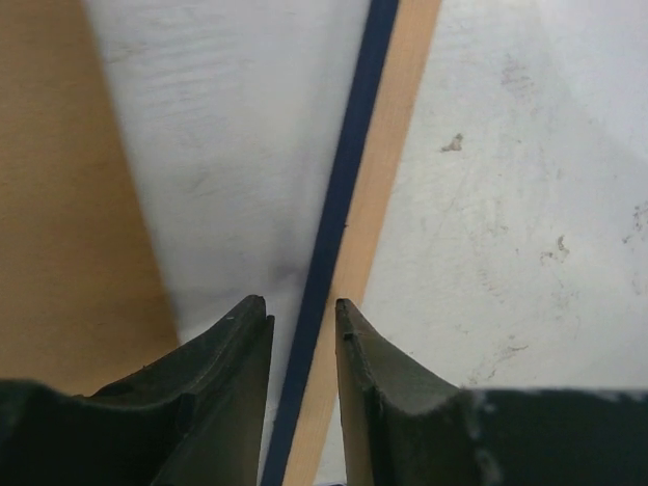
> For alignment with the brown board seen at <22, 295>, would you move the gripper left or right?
The brown board seen at <22, 295> lies to the gripper's left.
